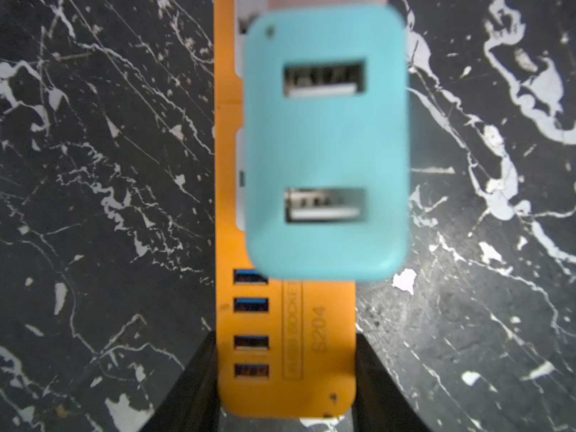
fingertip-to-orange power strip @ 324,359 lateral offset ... Right: 12 millimetres
